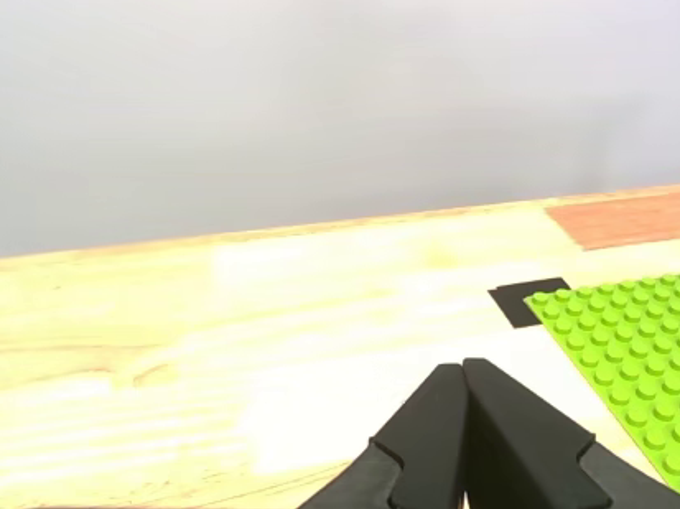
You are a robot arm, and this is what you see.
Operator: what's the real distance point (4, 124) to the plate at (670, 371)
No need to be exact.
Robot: approx. 908 mm
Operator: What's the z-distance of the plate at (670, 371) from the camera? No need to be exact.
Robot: approx. 343 mm
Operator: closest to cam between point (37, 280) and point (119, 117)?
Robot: point (37, 280)
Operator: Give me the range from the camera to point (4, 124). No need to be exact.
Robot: approx. 935 mm
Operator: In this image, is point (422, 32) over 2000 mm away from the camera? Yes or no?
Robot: no
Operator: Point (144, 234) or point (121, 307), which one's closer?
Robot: point (121, 307)
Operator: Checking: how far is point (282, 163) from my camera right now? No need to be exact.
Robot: approx. 1036 mm
